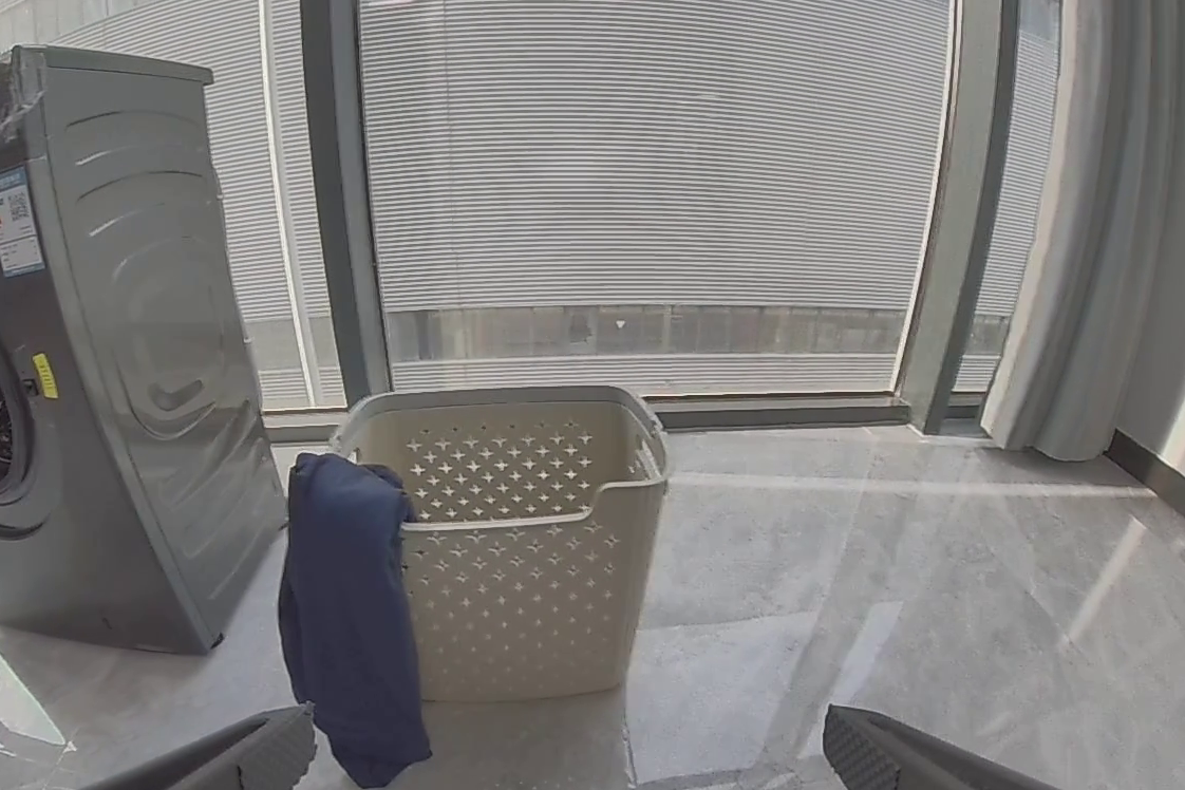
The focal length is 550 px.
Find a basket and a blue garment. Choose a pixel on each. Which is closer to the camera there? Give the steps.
Basket: at (535, 490), depth: about 80.5 cm
Blue garment: at (345, 620), depth: about 51.0 cm
Compare the depths: 51.0 < 80.5
Answer: blue garment
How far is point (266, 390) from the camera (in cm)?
134.7
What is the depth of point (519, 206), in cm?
118.8
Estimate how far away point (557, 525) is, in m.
0.540
